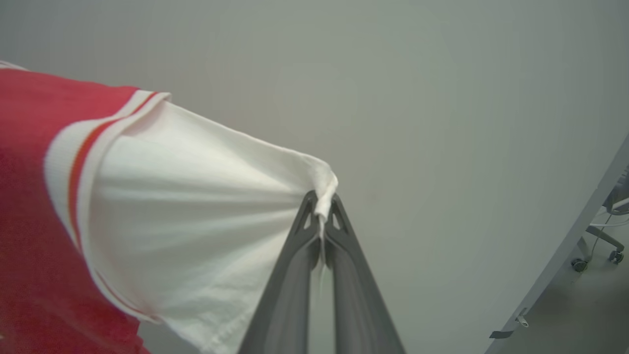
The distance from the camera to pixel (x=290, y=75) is 24.4 cm.
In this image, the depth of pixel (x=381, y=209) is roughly 30.8 cm.
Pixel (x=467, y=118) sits 26.6 cm from the camera.
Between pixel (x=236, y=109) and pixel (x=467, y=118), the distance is 25.4 cm.
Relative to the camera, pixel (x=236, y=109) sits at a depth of 25.5 cm.
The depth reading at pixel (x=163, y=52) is 23.3 cm.
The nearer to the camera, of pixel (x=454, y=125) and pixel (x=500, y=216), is pixel (x=454, y=125).
